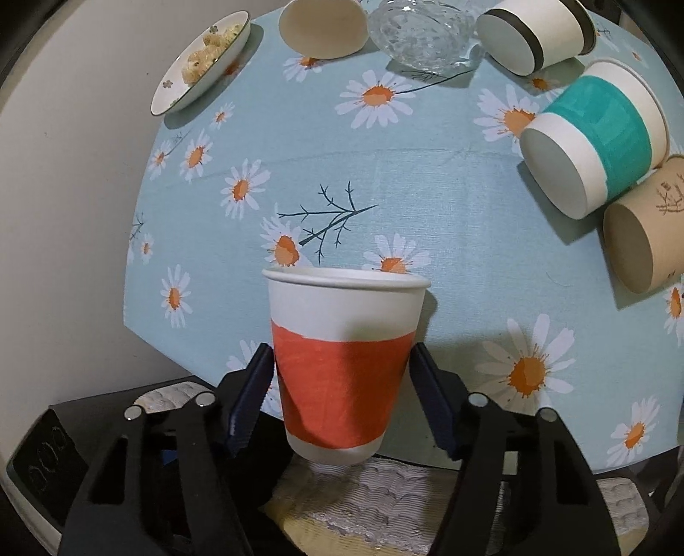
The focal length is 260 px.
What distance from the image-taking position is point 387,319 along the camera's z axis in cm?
9.2

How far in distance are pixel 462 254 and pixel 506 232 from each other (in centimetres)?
3.0

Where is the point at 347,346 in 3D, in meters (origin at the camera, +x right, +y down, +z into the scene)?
(0.003, 0.022, 0.092)

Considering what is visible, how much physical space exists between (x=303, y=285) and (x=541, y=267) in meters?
0.128

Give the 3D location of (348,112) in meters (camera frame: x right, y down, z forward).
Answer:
(0.007, -0.127, 0.165)

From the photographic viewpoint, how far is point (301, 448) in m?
0.109

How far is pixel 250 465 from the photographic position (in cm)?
29.6

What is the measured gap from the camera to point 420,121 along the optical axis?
144 millimetres

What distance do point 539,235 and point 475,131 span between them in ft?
0.248

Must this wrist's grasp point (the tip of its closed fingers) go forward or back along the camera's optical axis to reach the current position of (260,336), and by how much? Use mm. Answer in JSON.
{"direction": "forward", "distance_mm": 56}

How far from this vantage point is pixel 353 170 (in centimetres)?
16.2

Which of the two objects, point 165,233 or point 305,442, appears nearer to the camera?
point 305,442

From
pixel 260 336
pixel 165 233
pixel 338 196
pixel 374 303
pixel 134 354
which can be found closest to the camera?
pixel 374 303

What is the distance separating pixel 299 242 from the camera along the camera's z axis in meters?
0.175

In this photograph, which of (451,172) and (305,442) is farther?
(451,172)

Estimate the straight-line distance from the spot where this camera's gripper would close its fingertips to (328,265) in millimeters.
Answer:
61

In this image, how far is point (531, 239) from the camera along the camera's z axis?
117 millimetres

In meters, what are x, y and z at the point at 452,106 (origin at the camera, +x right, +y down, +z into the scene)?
(0.077, -0.120, 0.134)

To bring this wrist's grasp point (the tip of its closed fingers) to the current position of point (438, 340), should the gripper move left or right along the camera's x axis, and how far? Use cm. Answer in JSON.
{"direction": "right", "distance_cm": 5.4}

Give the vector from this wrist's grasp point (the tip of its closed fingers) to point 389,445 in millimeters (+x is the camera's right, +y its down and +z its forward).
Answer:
(31, 67, 15)

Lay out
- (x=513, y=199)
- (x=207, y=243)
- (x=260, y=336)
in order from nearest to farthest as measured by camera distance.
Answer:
(x=513, y=199) < (x=260, y=336) < (x=207, y=243)

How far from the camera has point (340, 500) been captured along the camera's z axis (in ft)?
0.994

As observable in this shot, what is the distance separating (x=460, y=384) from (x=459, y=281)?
67 mm

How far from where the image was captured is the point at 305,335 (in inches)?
3.69

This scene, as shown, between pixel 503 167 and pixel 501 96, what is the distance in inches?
2.40

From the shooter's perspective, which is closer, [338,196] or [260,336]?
[338,196]

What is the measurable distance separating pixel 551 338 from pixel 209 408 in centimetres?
16.6
